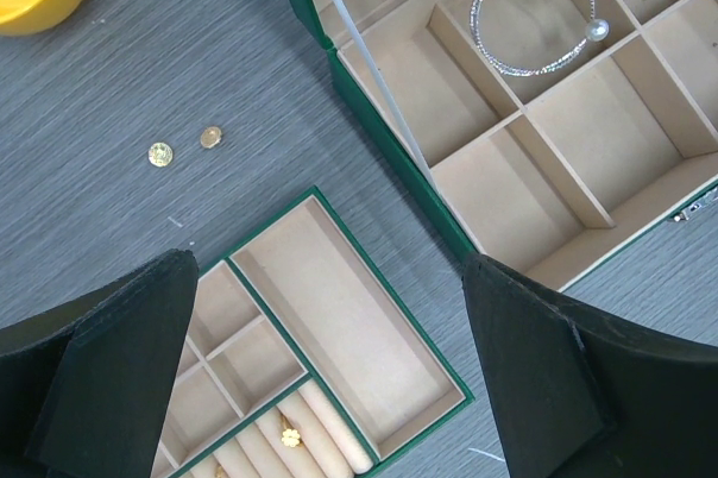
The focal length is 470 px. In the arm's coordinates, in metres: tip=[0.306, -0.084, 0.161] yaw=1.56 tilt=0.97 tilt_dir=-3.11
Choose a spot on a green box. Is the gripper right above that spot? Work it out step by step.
Green box: at (555, 168)
Spot straight below the gripper: (346, 253)
Gap right in the picture ≈ 0.123 m
Gap up in the picture ≈ 0.049 m
Picture right, in the arm's axes = (cos(yaw), sin(yaw)) = (cos(1.56), sin(1.56)) = (0.011, 1.000)
Picture up, in the arm's axes = (-sin(yaw), cos(yaw)) = (-1.000, 0.011)
Move = gap right × picture right + gap up × picture up = 0.123 × (0.011, 1.000) + 0.049 × (-1.000, 0.011) = (-0.048, 0.124) m
Target = tip + move = (0.306, -0.084) + (-0.048, 0.124) = (0.258, 0.040) m
Length of the move = √((-0.048)² + 0.124²) = 0.133 m
Lined up (within 0.02 m)? 0.133 ≥ 0.02, so no
